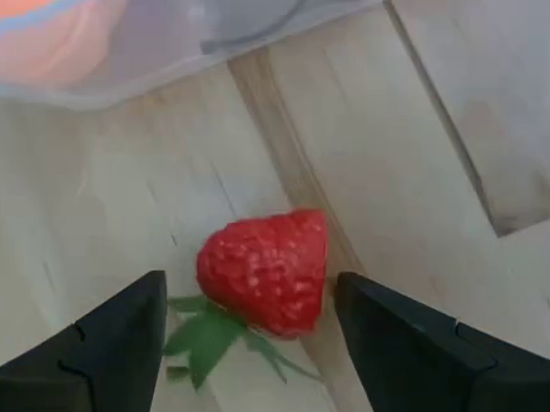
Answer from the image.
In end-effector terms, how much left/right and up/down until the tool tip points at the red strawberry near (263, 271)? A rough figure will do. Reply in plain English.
To aim the arm at the red strawberry near (263, 271), jog it 0 cm to the left and 1 cm up.
